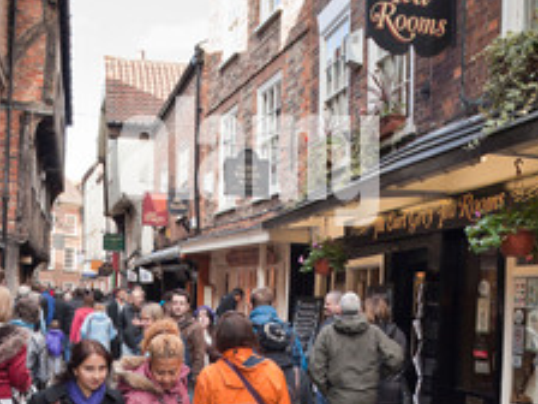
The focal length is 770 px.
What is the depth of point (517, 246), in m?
5.430
